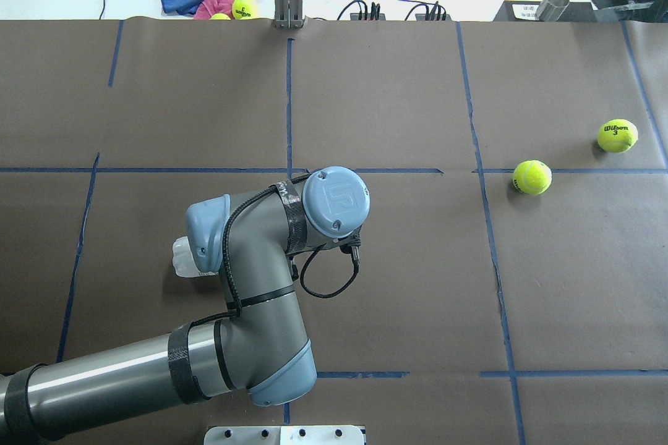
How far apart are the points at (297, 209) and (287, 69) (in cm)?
62.4
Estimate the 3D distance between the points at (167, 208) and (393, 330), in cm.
49.4
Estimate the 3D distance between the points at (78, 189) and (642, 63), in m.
1.291
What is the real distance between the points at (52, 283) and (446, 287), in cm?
74.1
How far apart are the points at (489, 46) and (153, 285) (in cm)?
92.1
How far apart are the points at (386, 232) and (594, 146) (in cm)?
49.8
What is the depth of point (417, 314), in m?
0.796
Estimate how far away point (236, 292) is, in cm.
44.0
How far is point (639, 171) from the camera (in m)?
0.900
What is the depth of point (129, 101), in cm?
95.1
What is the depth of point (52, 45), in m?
1.011
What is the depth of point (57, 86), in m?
0.971
